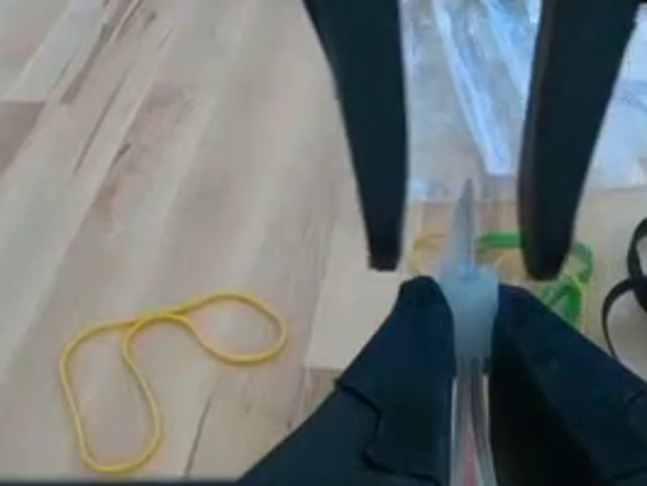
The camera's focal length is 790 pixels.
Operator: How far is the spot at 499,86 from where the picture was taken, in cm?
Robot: Looks like 45.3 centimeters.
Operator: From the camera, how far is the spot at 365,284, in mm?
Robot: The depth is 377 millimeters.
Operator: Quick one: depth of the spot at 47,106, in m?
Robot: The camera is 0.488 meters from the spot at 47,106.
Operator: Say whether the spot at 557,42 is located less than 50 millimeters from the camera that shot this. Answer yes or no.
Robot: No.
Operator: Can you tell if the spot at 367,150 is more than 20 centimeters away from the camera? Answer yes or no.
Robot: No.
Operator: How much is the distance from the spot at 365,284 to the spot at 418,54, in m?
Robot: Around 0.176 meters.
